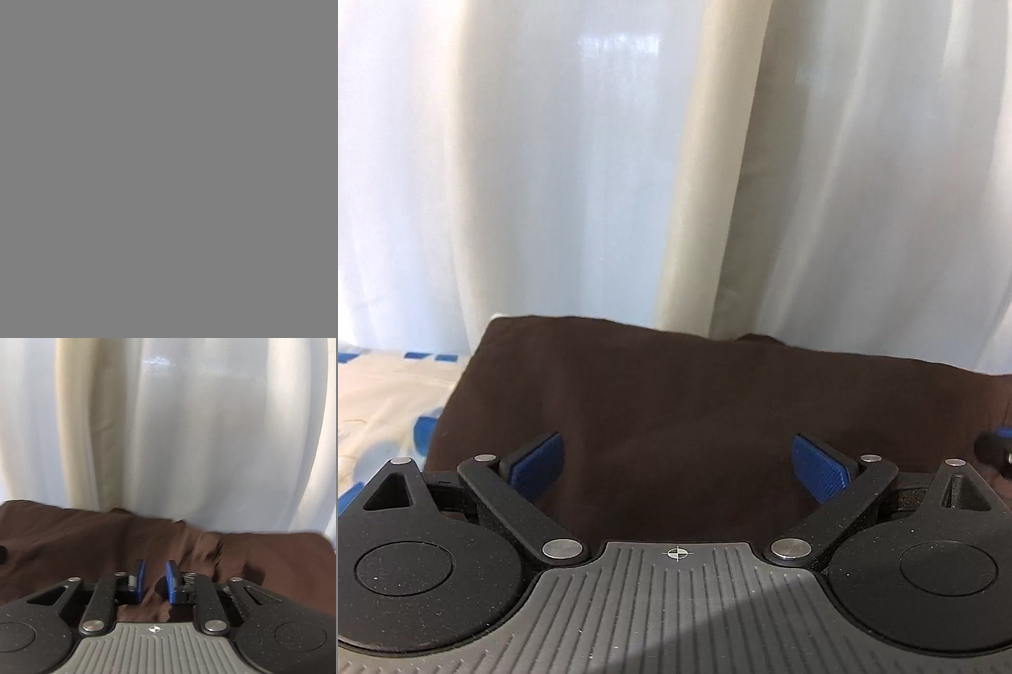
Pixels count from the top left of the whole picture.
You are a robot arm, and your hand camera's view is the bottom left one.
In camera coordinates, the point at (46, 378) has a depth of 30 cm.
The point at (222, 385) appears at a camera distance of 32 cm.
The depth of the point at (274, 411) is 33 cm.
